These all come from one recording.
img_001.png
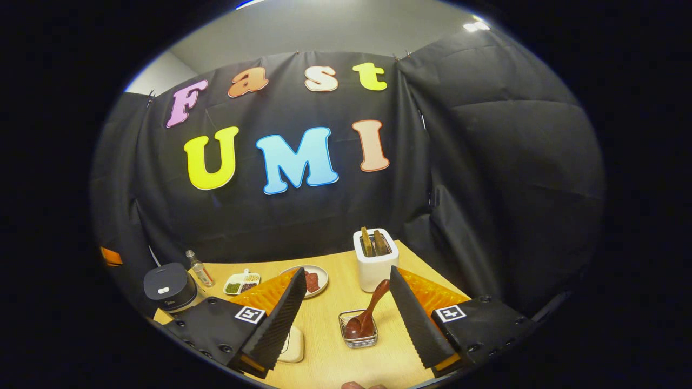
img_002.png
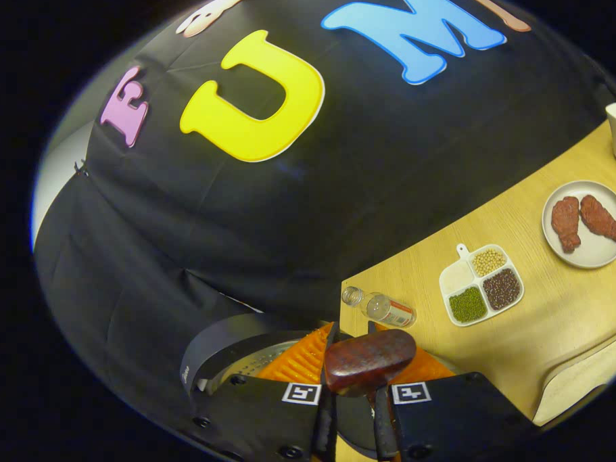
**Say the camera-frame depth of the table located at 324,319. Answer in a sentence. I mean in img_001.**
Seen from the camera, the table located at 324,319 lies at a depth of 383 millimeters.

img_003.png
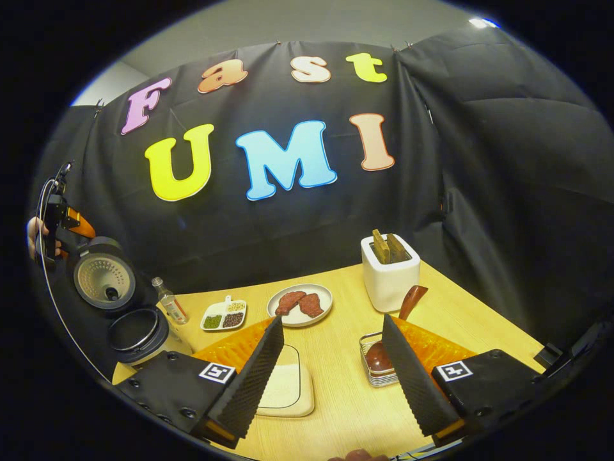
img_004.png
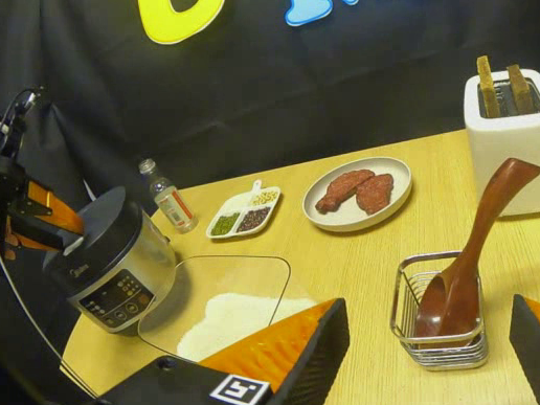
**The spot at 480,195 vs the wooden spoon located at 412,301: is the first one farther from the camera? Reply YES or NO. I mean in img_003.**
YES

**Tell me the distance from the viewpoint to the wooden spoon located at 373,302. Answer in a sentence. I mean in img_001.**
From the lens, the wooden spoon located at 373,302 is about 304 millimeters away.

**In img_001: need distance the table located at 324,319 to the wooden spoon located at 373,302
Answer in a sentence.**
The actual distance between the table located at 324,319 and the wooden spoon located at 373,302 is close to 205 millimeters.

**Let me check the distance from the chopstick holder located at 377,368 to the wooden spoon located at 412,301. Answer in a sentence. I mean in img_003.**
The distance of the chopstick holder located at 377,368 from the wooden spoon located at 412,301 is about 147 millimeters.

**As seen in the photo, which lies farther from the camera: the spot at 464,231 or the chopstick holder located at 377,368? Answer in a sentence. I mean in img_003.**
Comparing how far the spot at 464,231 and the chopstick holder located at 377,368 are from the camera, the farther is the spot at 464,231.

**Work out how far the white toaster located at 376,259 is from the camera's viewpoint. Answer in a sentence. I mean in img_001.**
Seen from the camera, the white toaster located at 376,259 lies at a depth of 454 millimeters.

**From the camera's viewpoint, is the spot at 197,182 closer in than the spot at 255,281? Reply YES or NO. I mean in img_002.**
YES

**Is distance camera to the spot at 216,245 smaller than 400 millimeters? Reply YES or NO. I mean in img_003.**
NO

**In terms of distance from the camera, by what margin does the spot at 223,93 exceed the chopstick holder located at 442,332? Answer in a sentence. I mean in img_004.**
The distance from the camera to the spot at 223,93 minus the distance to the chopstick holder located at 442,332 comes out to 599 millimeters.

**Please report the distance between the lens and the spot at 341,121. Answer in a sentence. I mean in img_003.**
In camera coordinates, the spot at 341,121 has a depth of 764 millimeters.

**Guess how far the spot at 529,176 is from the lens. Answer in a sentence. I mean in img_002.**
In camera coordinates, the spot at 529,176 has a depth of 296 millimeters.

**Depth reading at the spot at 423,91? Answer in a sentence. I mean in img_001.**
Along the camera's viewing axis, the spot at 423,91 is 818 millimeters out.

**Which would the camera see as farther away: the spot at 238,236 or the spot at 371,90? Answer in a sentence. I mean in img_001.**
Of the spot at 238,236 and the spot at 371,90, the one farther from the camera is the spot at 371,90.

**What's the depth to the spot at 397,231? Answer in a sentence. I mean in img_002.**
The camera is separated from the spot at 397,231 by 530 millimeters.

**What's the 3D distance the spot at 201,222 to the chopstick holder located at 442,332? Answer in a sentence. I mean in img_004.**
distance from the spot at 201,222 to the chopstick holder located at 442,332 is roughly 668 millimeters

